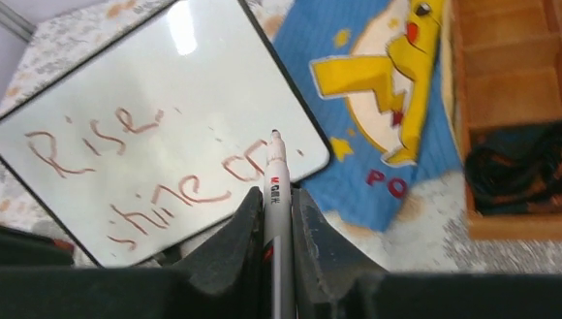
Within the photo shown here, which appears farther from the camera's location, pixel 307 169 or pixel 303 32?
pixel 303 32

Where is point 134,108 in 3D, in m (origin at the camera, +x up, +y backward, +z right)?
(0.049, -0.397, -0.140)

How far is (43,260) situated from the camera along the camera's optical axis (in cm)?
26.5

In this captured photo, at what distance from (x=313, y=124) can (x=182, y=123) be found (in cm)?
12.5

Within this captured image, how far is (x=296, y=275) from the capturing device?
0.356ft

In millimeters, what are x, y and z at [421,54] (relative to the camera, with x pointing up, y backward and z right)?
(110, -433, 147)

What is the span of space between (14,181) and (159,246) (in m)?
0.377

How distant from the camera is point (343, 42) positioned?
514 mm

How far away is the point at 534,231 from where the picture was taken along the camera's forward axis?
12.84 inches

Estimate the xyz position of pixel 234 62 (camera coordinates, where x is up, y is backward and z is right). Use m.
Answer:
(0.088, -0.377, -0.042)

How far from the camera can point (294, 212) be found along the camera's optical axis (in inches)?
4.79

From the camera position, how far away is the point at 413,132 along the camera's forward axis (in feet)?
1.340

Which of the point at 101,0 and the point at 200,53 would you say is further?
the point at 101,0

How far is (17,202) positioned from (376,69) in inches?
22.65

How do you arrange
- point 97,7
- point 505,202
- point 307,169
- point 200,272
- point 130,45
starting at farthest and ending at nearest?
point 97,7, point 307,169, point 130,45, point 505,202, point 200,272

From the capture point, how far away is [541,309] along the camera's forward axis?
32mm

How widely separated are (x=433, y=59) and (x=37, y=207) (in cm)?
58.8

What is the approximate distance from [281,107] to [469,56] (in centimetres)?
18.8

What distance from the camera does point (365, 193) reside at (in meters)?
0.386

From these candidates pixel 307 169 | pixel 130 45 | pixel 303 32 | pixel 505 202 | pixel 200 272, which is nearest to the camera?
pixel 200 272

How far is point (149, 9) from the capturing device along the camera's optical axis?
747mm

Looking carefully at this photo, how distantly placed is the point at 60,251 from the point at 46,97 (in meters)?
0.187

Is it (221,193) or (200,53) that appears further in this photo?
(221,193)
